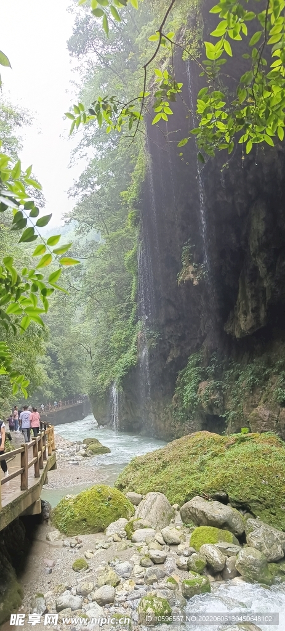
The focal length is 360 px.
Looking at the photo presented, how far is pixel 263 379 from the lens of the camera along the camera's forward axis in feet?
37.6

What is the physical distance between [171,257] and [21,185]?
54.9 ft

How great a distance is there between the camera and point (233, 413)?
12062 mm

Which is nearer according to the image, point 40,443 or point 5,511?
point 5,511

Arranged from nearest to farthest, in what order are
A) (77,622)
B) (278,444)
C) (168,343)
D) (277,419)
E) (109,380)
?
(77,622)
(278,444)
(277,419)
(168,343)
(109,380)

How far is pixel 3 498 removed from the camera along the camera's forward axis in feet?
16.3

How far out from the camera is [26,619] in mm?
4242

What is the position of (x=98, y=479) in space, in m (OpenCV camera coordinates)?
(-1.43, 5.29, 11.59)

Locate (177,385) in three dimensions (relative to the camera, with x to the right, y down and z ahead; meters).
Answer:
(1.65, 3.29, 16.84)

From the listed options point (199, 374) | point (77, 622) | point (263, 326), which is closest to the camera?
point (77, 622)

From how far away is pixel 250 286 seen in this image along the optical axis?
12.1 m

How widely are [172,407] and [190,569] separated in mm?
12122

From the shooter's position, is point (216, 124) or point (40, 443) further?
point (40, 443)

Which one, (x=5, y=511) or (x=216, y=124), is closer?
(x=216, y=124)

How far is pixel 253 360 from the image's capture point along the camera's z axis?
40.6 ft

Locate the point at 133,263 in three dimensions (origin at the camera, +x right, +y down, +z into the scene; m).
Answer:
(-0.53, -3.21, 22.09)

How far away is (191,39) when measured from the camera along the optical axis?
39.9 ft

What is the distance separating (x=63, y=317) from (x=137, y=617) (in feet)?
113

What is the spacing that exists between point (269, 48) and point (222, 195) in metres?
4.23

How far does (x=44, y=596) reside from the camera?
465cm

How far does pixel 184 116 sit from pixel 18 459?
13.2 metres

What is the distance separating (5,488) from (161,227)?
14495 millimetres

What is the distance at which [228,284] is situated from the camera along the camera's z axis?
542 inches
